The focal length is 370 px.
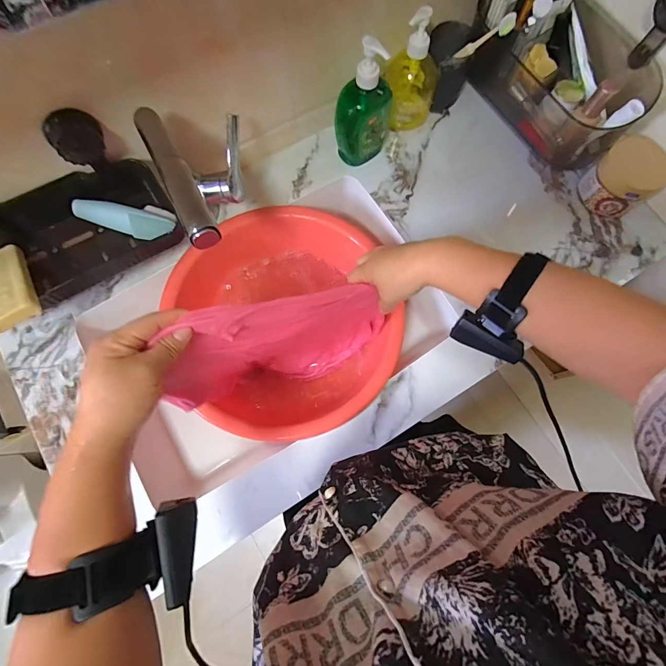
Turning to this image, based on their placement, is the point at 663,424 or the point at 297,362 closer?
the point at 663,424

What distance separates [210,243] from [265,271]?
0.955ft

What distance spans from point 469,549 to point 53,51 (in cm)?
57.1

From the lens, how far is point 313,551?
32.5 cm

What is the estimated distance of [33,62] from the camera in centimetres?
36.9

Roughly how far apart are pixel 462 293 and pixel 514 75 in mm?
471

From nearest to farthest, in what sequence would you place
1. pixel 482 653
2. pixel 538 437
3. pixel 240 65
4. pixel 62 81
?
pixel 482 653, pixel 62 81, pixel 240 65, pixel 538 437

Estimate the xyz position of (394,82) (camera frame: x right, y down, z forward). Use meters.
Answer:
(0.102, -0.413, 0.602)

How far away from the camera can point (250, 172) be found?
62.6 centimetres

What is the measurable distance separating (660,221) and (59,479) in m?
0.869

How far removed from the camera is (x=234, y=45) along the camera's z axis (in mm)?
438

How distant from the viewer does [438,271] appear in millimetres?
354

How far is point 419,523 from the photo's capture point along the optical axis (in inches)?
11.03

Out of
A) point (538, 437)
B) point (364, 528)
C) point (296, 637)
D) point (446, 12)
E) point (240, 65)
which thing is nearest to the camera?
point (296, 637)

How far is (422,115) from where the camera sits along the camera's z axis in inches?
25.46

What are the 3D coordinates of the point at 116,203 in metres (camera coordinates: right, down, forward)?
(-0.294, -0.177, 0.508)

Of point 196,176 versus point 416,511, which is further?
point 196,176

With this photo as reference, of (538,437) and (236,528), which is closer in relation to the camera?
(236,528)

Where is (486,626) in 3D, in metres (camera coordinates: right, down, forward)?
(0.079, 0.150, 0.186)

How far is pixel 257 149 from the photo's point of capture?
60.2 centimetres

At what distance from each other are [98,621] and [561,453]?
1.456m

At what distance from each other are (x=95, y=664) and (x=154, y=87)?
537 mm

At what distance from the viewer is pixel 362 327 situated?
55.8cm
